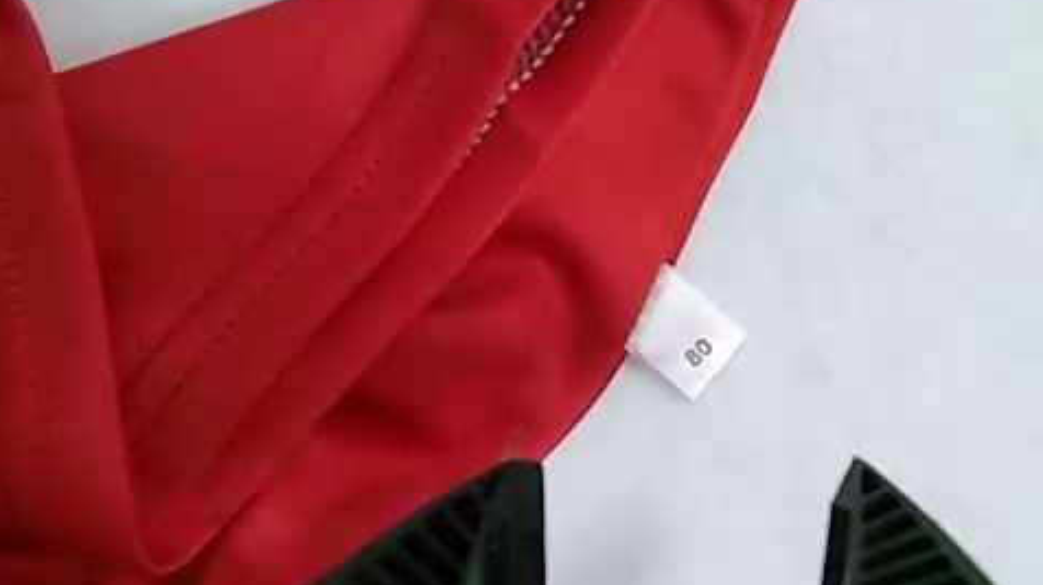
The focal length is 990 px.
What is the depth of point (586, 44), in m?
0.139
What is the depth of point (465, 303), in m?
0.155
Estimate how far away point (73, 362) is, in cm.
14.7
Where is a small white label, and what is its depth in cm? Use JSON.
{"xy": [684, 336], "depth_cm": 16.0}
